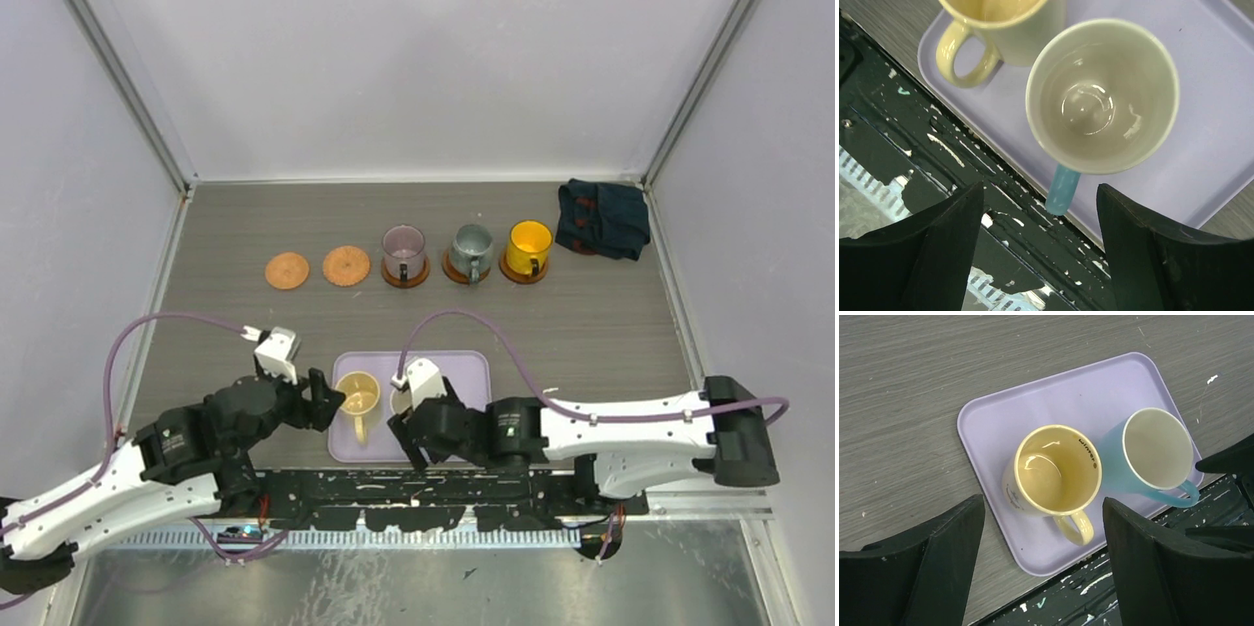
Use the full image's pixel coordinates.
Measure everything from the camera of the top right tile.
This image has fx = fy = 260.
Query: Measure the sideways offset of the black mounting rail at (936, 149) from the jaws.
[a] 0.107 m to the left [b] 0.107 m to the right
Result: a
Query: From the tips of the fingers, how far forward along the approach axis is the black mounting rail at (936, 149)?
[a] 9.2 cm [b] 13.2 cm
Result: a
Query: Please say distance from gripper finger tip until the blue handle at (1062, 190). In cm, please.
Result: 1.5 cm
